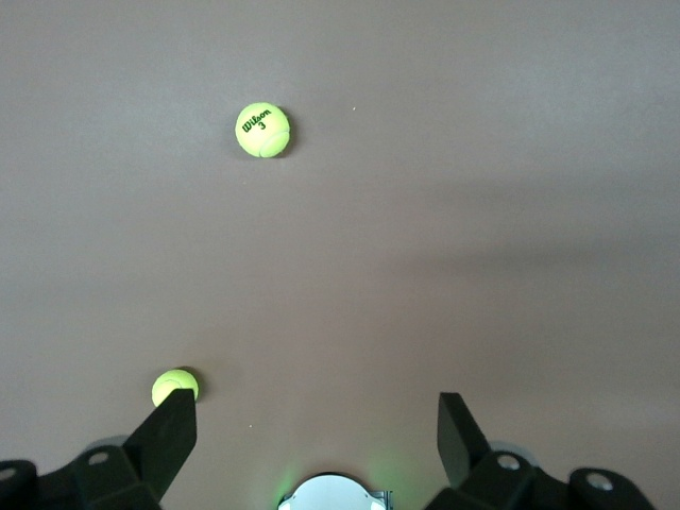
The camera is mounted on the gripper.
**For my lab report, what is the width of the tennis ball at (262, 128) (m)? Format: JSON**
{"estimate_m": 0.07}

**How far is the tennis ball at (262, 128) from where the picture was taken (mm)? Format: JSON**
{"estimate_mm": 506}

